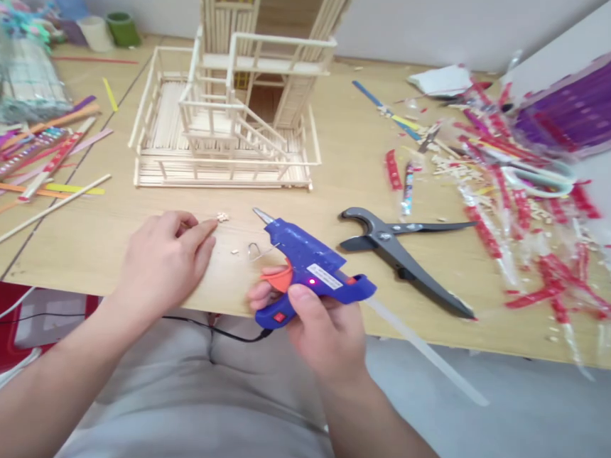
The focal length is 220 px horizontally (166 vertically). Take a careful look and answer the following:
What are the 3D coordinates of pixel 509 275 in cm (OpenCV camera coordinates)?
(22.9, 7.6, 36.3)

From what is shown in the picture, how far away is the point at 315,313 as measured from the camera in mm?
171

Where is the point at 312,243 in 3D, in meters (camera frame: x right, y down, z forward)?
(0.004, 0.015, 0.186)

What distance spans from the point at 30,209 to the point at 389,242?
432 millimetres

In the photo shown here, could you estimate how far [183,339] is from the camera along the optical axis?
30.2cm

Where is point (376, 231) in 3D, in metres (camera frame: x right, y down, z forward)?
(0.078, 0.005, 0.309)

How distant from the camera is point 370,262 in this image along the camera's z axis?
1.011 ft

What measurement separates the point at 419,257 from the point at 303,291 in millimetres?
204

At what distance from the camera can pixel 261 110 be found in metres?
0.361

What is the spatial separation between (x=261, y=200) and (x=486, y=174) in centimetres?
34.8

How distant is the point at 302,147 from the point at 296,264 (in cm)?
25.3

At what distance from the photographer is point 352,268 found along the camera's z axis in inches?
11.63

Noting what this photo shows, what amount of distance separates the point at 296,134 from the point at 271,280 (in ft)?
0.984

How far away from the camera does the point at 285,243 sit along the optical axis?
0.183 m

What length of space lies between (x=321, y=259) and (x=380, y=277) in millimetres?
150

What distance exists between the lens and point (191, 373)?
28.0cm

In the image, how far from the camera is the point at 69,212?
0.634 ft

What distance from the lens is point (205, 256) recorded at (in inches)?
8.62
